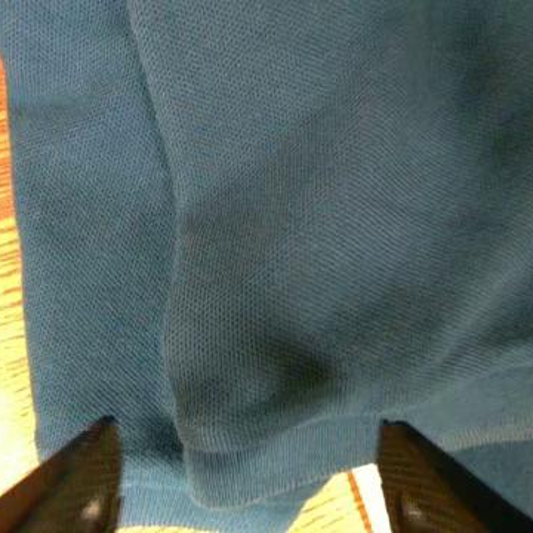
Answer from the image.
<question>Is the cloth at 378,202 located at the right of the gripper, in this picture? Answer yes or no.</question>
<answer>Yes</answer>
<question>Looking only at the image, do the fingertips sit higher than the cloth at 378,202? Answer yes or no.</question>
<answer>No.</answer>
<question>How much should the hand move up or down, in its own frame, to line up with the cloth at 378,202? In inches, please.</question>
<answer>It's 1.4 in up.</answer>
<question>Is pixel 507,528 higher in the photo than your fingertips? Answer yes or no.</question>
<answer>No.</answer>
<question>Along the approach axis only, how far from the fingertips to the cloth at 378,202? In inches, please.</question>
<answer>It's 1.8 in.</answer>
